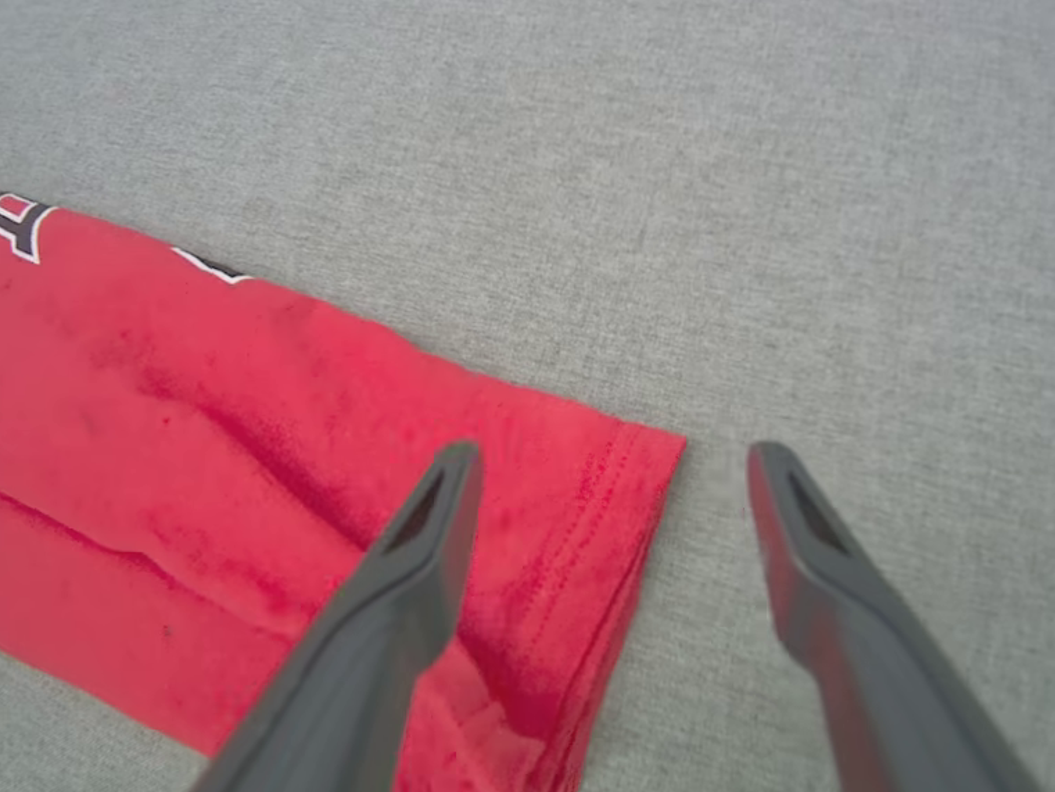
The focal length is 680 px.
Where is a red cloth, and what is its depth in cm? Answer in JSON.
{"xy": [121, 462], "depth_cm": 19.7}
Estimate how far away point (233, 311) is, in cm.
20.7
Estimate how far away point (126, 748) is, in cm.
19.4
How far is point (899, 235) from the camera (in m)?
0.197
